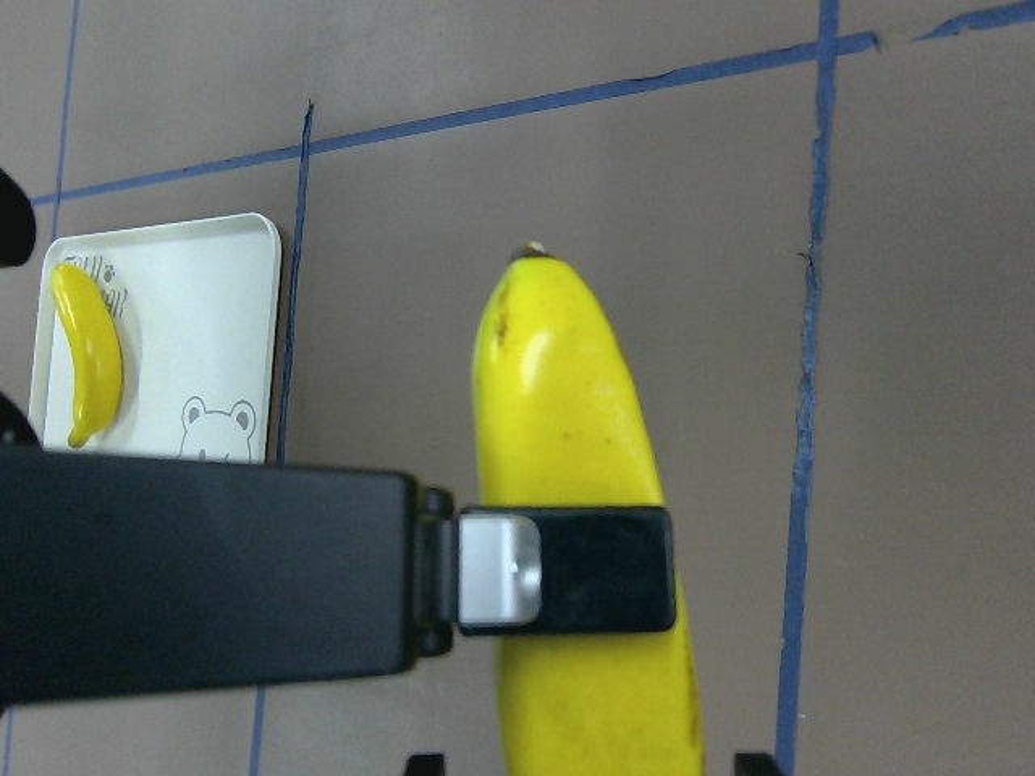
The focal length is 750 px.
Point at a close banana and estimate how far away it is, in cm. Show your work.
Pixel: (81, 306)
Edges: (80, 268), (98, 431)
Span in pixels = √((98 - 80)² + (431 - 268)²) = 164 px
Real span ≈ 16.7 cm
Depth = focal length · real span / span in pixels = 750 · 16.7 / 164 = 76.4 cm
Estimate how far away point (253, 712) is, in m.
0.60
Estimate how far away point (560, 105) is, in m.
0.48
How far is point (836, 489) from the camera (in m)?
0.38
